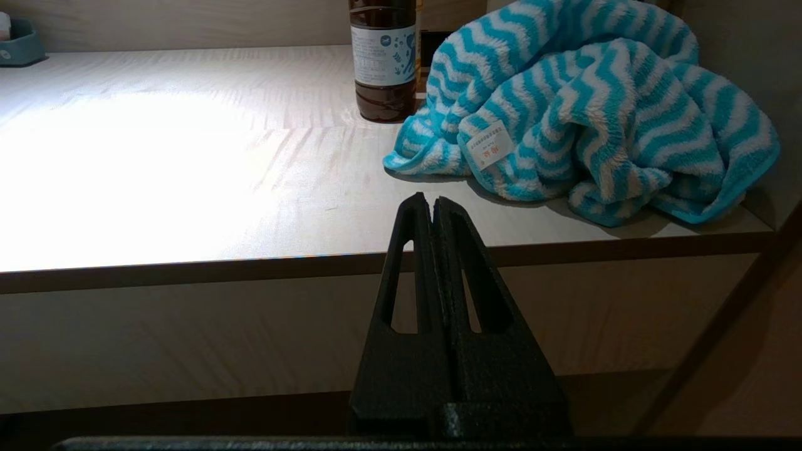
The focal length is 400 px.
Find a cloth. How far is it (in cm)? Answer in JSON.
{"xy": [639, 132], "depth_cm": 27.8}
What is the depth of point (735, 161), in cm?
25.0
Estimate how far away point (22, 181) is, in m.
0.353
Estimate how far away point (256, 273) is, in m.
0.274
